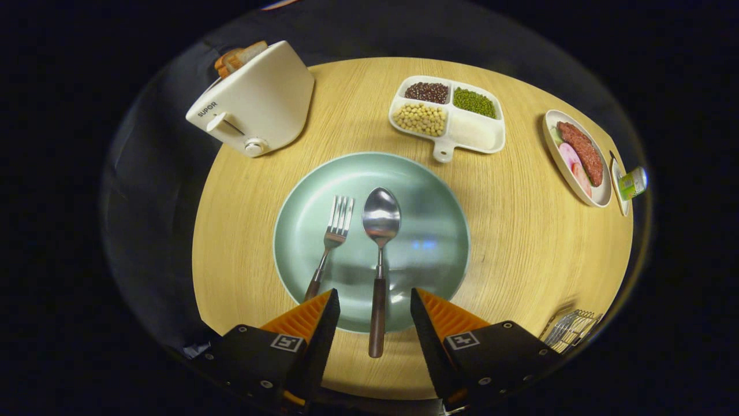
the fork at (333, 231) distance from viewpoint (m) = 0.207
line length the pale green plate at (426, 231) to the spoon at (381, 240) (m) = 0.049
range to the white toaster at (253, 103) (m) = 0.144
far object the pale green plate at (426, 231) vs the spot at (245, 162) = spot at (245, 162)
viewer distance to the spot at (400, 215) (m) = 0.199
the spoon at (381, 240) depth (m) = 0.197
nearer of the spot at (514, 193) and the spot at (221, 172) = spot at (514, 193)
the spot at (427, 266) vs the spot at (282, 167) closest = spot at (427, 266)
